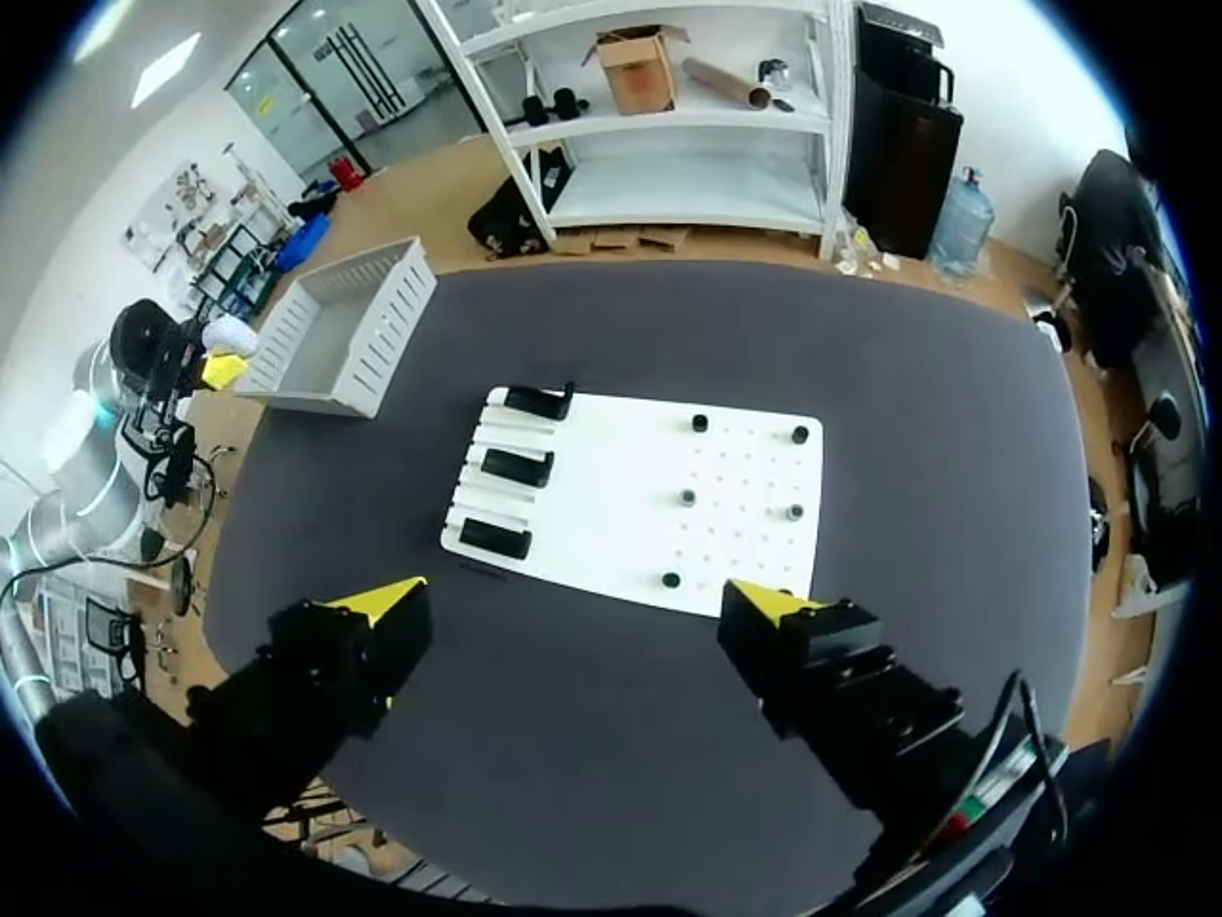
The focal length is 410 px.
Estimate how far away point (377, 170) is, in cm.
304.4
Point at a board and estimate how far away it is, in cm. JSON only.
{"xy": [640, 543], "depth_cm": 28.7}
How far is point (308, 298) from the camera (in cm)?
56.5
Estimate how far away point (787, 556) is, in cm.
25.3
